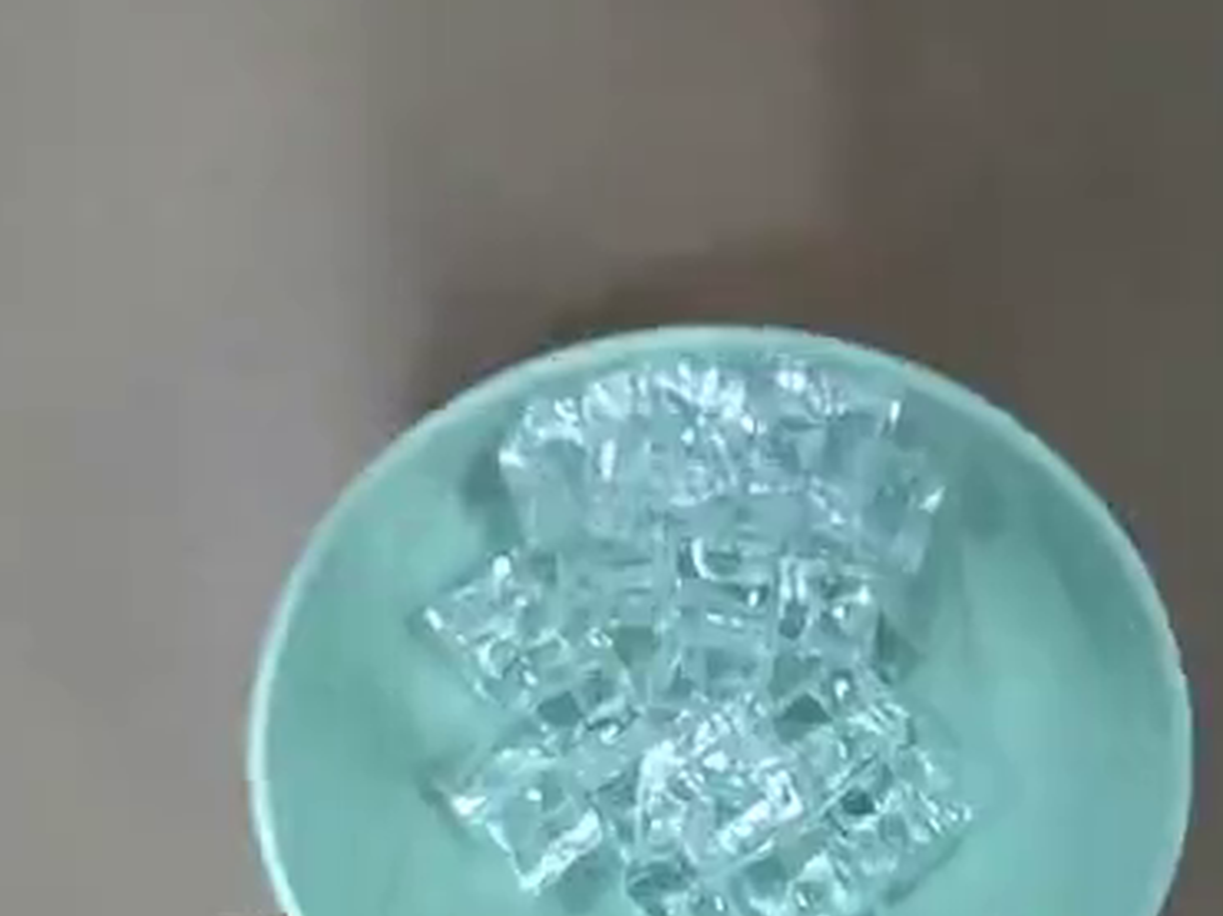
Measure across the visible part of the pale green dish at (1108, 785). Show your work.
Real size: about 13.3 cm
Edge pixels: (249, 753), (1191, 753)
Size in the image = 1191 - 249 = 942 px
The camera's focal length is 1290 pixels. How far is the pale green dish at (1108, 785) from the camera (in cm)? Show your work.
Distance = focal length * real size / size in the image = 1290 * 13.3 / 942 = 18.2 cm
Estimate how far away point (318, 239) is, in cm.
21.5
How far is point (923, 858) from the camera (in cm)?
22.3
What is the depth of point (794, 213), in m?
0.214
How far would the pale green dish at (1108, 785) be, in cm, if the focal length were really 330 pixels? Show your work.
Distance = focal length * real size / size in the image = 330 * 13.3 / 942 = 4.7 cm
